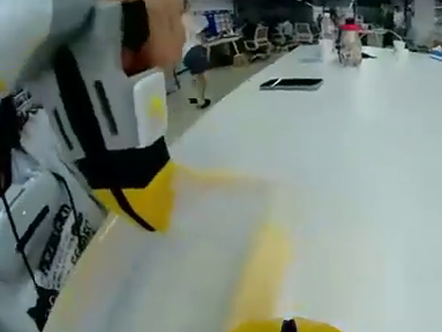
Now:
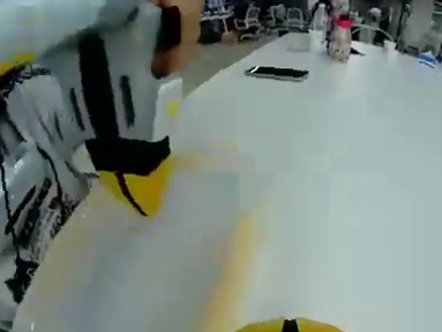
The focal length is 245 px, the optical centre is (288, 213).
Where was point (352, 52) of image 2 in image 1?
[363, 56]
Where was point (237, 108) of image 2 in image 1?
[252, 122]
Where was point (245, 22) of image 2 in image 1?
[254, 42]
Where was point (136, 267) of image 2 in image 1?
[155, 286]
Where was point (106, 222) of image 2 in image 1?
[126, 243]
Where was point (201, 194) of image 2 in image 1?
[220, 209]
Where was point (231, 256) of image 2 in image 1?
[253, 269]
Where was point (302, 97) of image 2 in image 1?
[317, 105]
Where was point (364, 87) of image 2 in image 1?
[378, 88]
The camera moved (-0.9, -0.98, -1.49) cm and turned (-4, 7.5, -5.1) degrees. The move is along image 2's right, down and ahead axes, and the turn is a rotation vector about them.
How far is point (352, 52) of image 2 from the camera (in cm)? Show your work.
In image 1: (363, 56)
Lens distortion: too large to triangulate
Depth by eye ≈ 95.1 cm
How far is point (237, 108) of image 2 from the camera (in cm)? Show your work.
In image 1: (252, 122)
Lens distortion: too large to triangulate
Depth by eye ≈ 43.7 cm
